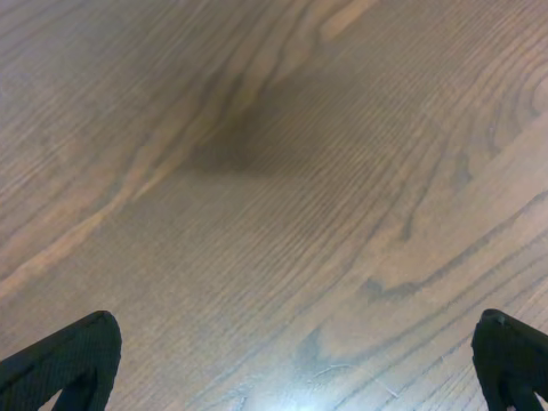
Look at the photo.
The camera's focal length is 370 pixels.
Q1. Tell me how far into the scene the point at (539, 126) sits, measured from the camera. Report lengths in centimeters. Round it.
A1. approximately 32 centimeters

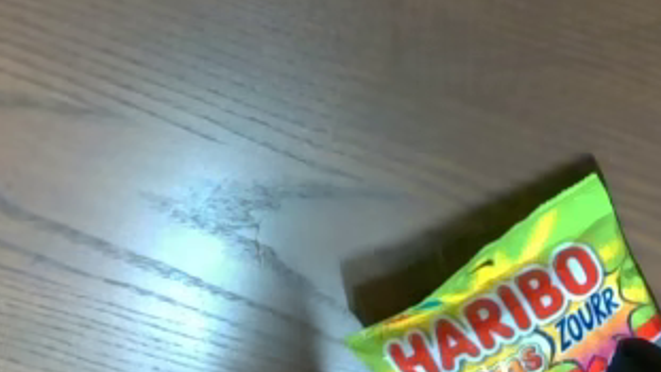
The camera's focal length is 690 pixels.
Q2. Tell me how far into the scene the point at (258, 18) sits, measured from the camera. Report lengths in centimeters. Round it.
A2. approximately 32 centimeters

